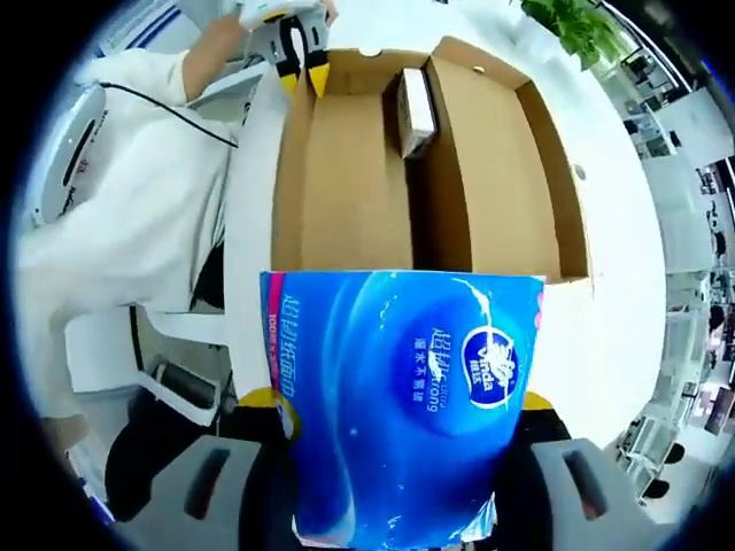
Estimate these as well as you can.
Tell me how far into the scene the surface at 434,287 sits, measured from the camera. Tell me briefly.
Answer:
I'd say 2.5 in.
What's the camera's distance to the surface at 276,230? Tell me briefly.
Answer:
Somewhere near 6.7 in.
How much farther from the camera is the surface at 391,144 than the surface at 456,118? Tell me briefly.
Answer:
By about 3.2 in.
